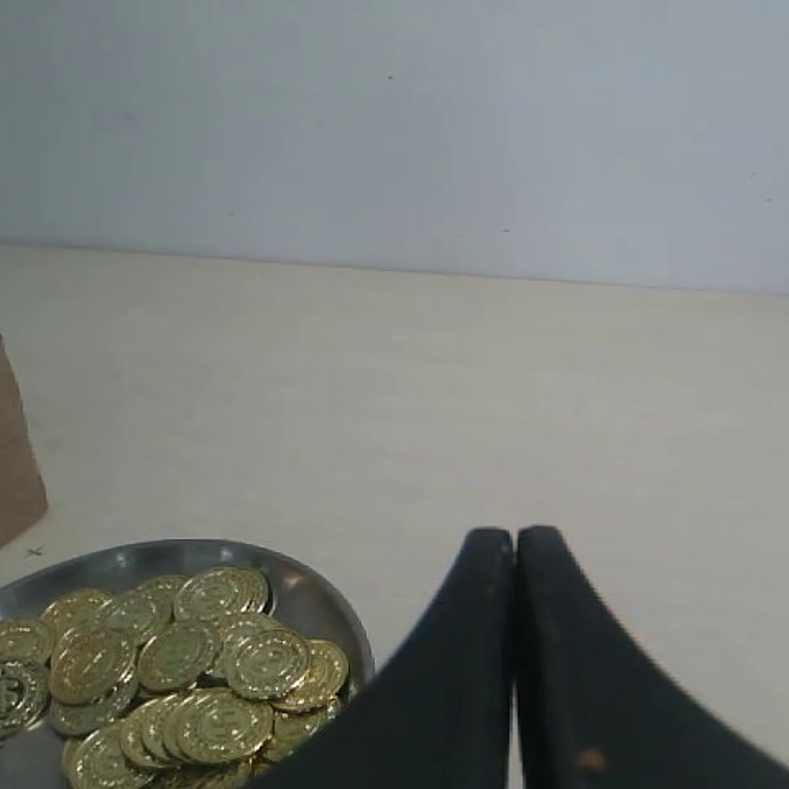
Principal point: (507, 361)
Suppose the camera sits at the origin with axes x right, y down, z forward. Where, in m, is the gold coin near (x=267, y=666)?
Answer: -0.096, 0.122, 0.327
